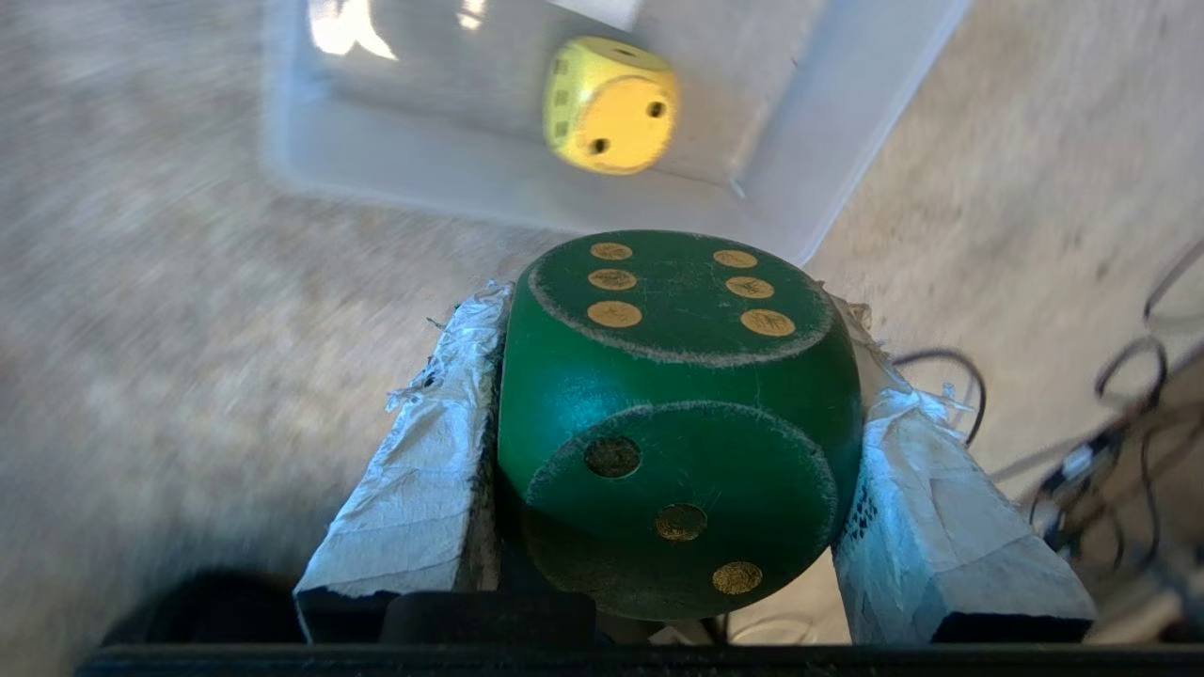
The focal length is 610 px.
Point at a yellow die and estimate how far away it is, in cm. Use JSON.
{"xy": [610, 104], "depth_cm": 27.1}
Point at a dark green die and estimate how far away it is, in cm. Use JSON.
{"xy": [677, 422], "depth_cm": 7.8}
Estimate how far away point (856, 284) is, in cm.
49.1
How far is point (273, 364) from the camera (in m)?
0.360
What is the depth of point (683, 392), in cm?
7.7
